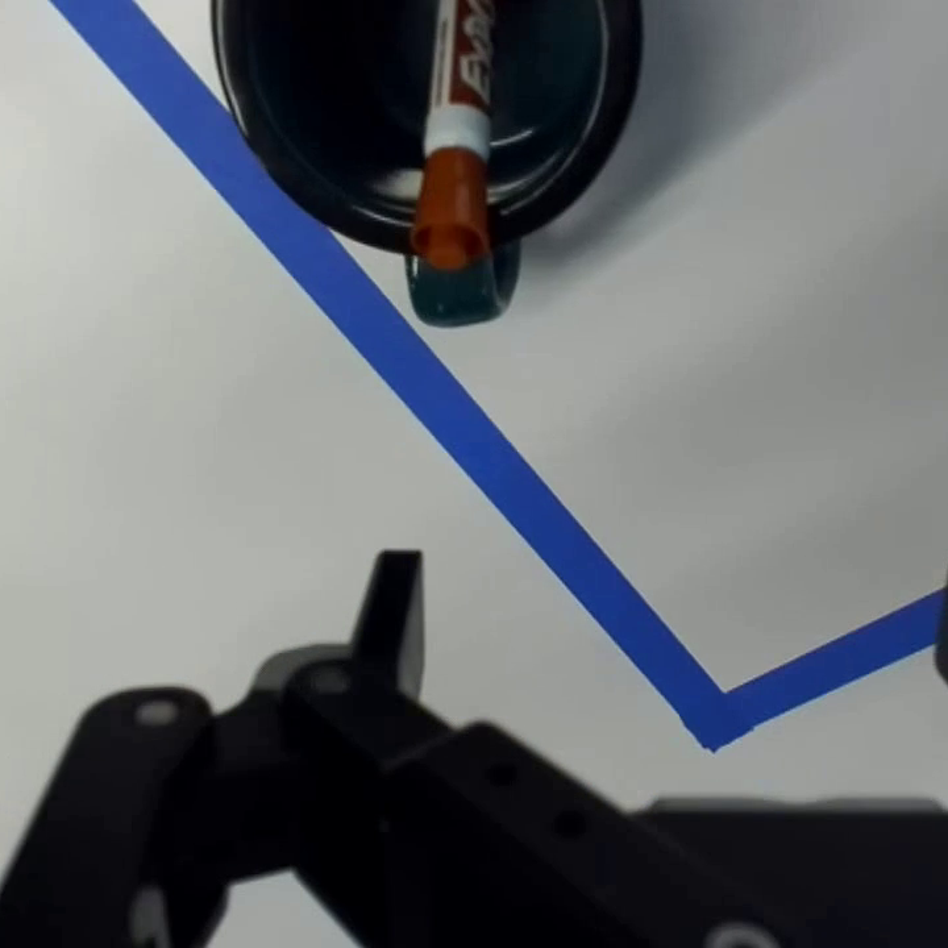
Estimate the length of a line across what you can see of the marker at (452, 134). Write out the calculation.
Actual size ≈ 1.6 cm
Opposite edges: (424, 134), (490, 135)
Size in pixels = sqrt((490 - 424)^2 + (135 - 134)^2) = 66 px
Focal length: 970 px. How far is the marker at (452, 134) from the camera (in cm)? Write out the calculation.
Depth = focal length * actual size / size in pixels = 970 * 1.6 / 66 = 23.5 cm
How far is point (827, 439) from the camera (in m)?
0.359
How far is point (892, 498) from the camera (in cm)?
36.8
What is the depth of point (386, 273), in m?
0.349
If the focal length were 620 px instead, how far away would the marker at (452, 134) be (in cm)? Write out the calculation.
Depth = focal length * actual size / size in pixels = 620 * 1.6 / 66 = 15.0 cm
